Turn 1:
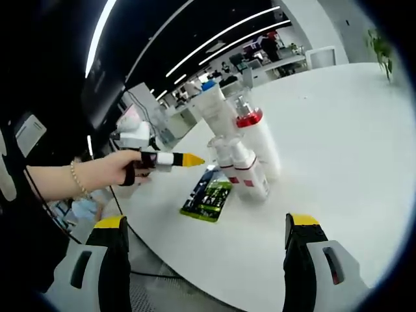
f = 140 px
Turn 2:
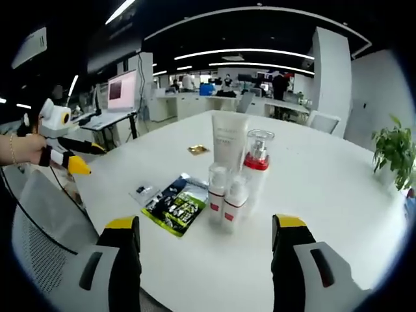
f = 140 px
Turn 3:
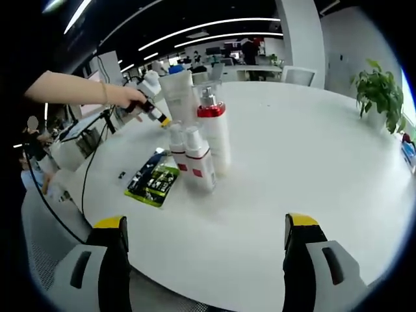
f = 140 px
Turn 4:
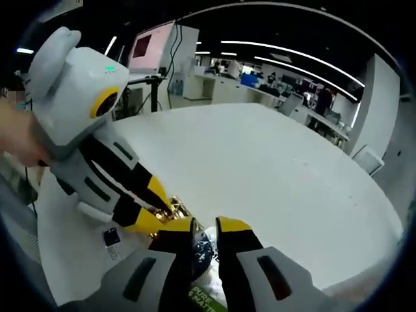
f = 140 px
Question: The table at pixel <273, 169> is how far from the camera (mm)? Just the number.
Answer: 284

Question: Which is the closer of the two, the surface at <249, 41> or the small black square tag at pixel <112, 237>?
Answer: small black square tag at pixel <112, 237>

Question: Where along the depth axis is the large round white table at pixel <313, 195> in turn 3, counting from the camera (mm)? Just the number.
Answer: 179

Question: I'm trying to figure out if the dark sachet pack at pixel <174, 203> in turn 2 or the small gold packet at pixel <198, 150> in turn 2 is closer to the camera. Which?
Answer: dark sachet pack

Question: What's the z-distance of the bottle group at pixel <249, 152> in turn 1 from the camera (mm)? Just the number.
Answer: 176

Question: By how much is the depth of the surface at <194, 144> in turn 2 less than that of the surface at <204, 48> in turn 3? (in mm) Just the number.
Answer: 3419

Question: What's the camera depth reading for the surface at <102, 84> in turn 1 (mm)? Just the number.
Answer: 552

